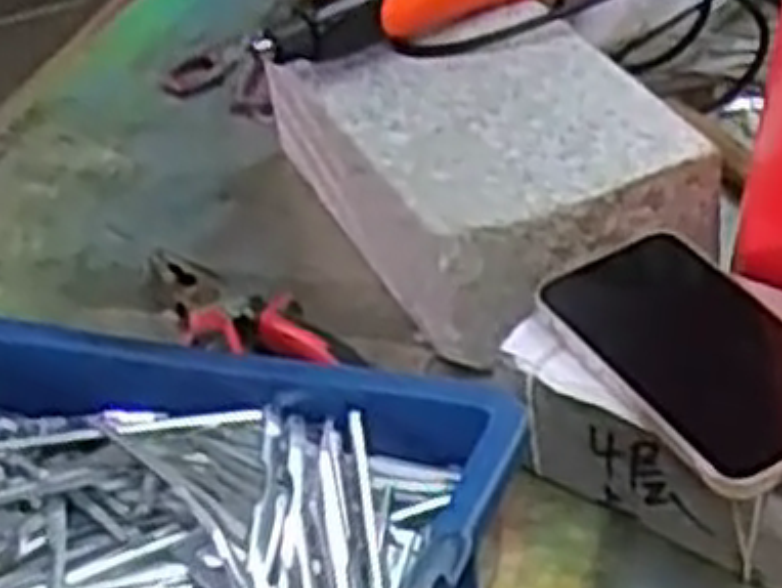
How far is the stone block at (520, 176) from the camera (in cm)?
77.2
